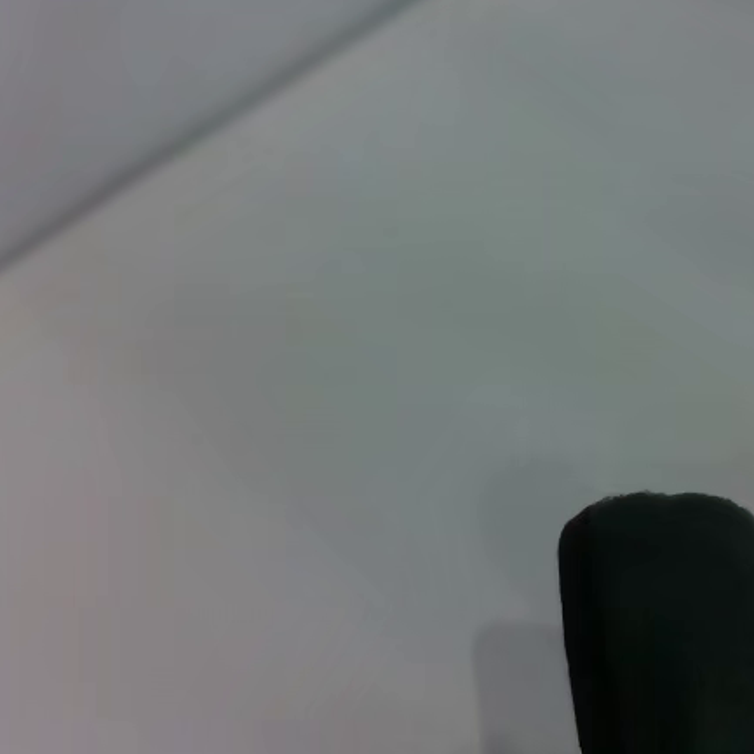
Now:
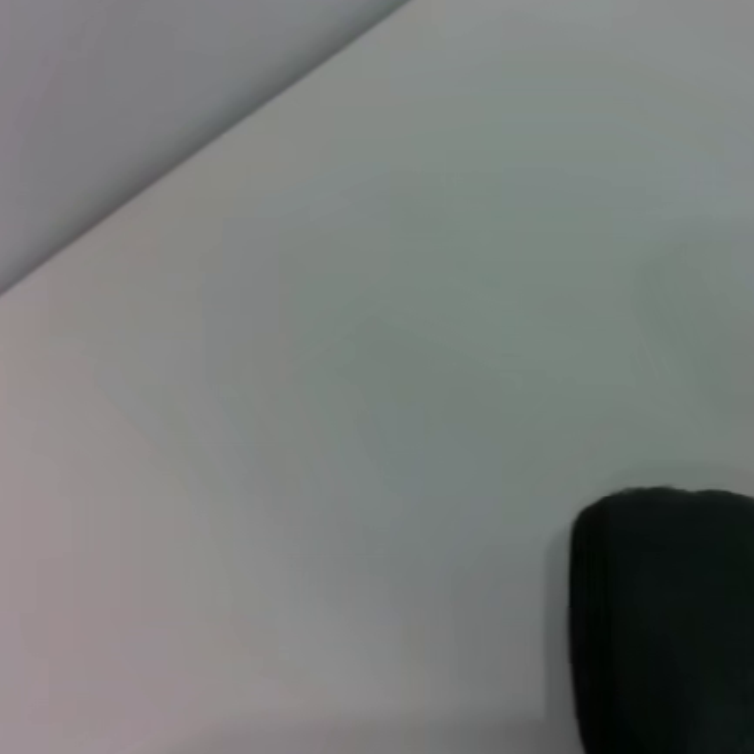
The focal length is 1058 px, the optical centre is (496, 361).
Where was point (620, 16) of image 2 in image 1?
[486, 112]
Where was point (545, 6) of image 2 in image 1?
[431, 105]
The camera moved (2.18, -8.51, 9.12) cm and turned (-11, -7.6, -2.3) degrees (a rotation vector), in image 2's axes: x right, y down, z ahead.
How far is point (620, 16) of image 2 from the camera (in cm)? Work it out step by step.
Same point in image 1: (486, 112)
Lens distortion: small
With the camera's turn undone = (486, 112) rotated by (11, 7.6, 2.3) degrees = (647, -116)
Shift in y = -116 - 16 = -132 px
Pixels from centre = -116 - 361 = -477 px
Depth = (focal length * move down - pixels from centre * move ahead) / shift = (1058 * (-8.51) - (-477) * 9.12) / (-132) = (-9003.58 - (-4350.24)) / (-132) = -4653.34 / (-132) = 35.3 cm
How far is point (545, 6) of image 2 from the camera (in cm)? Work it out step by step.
Same point in image 1: (431, 105)
Lens distortion: small
With the camera's turn undone = (431, 105) rotated by (11, 7.6, 2.3) degrees = (588, -124)
Shift in y = -124 - 6 = -130 px
Pixels from centre = -124 - 361 = -485 px
Depth = (focal length * move down - pixels from centre * move ahead) / shift = (1058 * (-8.51) - (-485) * 9.12) / (-130) = (-9003.58 - (-4423.2)) / (-130) = -4580.38 / (-130) = 35.2 cm
